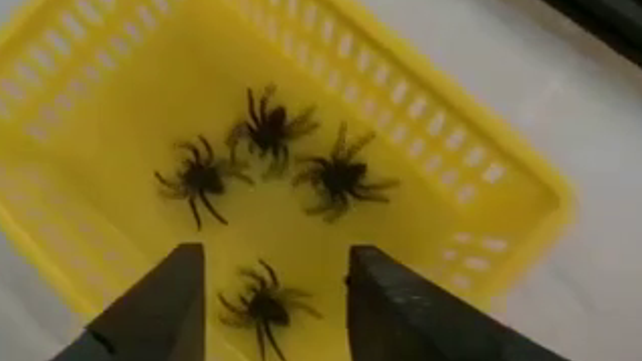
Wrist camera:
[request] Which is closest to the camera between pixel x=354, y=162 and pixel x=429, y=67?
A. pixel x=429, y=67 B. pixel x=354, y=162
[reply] A
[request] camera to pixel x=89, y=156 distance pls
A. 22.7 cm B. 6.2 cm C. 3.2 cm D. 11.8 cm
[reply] A
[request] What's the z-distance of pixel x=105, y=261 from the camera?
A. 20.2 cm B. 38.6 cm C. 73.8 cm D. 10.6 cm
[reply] A
